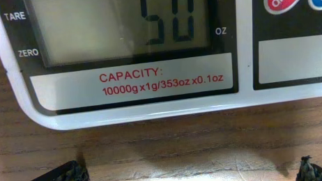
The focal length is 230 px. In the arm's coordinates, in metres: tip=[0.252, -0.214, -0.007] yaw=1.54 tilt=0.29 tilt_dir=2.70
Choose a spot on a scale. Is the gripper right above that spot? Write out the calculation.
Scale: at (142, 100)
Going straight down, the gripper lands at: (188, 168)
Offset right in the image ≈ -0.018 m
Offset up in the image ≈ 0.034 m
Image right, in the arm's axes = (cos(yaw), sin(yaw)) = (cos(1.54), sin(1.54)) = (0.031, 1.000)
Image up, in the arm's axes = (-sin(yaw), cos(yaw)) = (-1.000, 0.031)
Move = offset right × image right + offset up × image up = -0.018 × (0.031, 1.000) + 0.034 × (-1.000, 0.031) = (-0.035, -0.017) m
Target = tip + move = (0.252, -0.214) + (-0.035, -0.017) = (0.217, -0.231) m
Length of the move = √((-0.035)² + (-0.017)²) = 0.039 m
Lined up (within 0.02 m)? 0.039 ≥ 0.02, so no
